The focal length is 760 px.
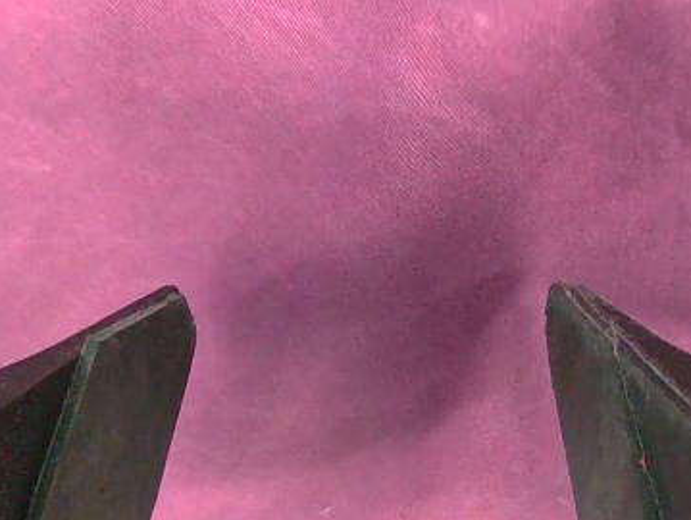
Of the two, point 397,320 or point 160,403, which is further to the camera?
point 397,320

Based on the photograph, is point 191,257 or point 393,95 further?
point 191,257

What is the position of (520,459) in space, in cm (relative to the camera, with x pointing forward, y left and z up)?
(17.0, -3.9, -4.5)

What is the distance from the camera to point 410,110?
0.15 meters

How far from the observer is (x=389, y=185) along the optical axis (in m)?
0.15

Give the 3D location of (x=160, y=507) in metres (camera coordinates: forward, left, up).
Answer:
(0.198, 0.046, -0.062)

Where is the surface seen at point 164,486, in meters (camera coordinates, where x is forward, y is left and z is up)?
(0.197, 0.045, -0.056)

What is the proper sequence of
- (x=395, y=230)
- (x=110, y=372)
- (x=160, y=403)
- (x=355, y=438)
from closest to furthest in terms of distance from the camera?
(x=110, y=372) → (x=160, y=403) → (x=395, y=230) → (x=355, y=438)

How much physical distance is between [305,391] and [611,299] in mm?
71

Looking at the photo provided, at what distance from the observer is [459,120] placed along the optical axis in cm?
14.6

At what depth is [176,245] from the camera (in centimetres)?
17.3

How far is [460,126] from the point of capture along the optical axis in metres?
0.15

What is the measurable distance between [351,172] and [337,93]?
0.054ft

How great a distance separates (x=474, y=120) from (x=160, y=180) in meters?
0.07

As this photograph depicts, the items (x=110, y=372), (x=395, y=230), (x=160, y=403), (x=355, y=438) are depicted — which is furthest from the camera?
(x=355, y=438)

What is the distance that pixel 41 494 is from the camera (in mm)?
92

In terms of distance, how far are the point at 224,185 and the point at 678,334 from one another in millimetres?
101

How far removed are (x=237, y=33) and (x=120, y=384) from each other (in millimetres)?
75

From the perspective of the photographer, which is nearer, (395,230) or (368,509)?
(395,230)

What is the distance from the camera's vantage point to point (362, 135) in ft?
0.50

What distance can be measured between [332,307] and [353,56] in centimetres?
5.4

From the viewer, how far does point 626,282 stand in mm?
149

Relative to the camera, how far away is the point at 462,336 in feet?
0.53
